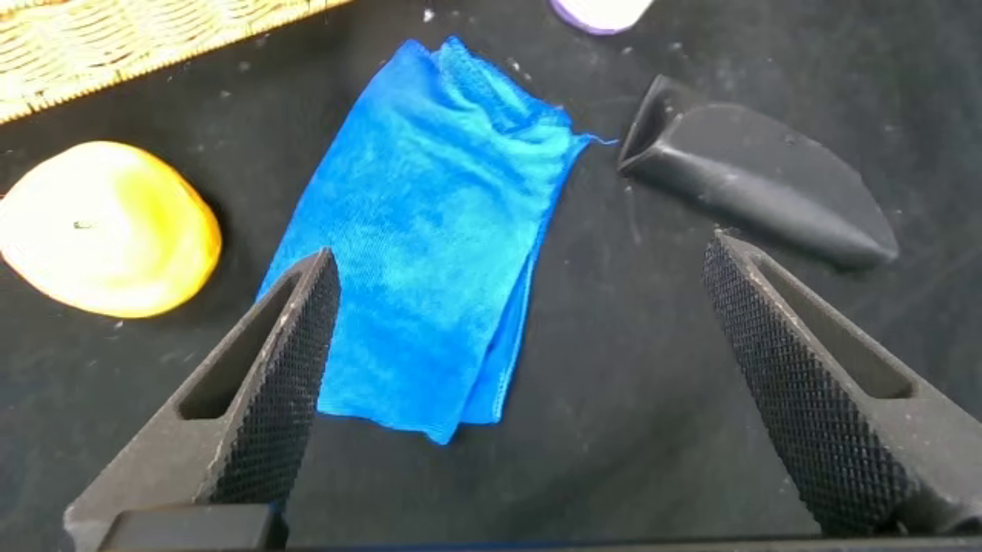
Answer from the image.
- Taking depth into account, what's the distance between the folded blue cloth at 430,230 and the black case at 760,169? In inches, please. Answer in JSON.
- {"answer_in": 7.5}
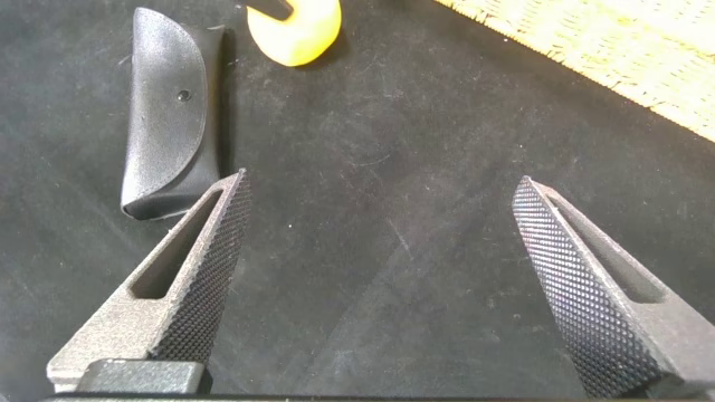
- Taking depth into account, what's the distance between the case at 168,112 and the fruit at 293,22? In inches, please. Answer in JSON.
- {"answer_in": 4.6}
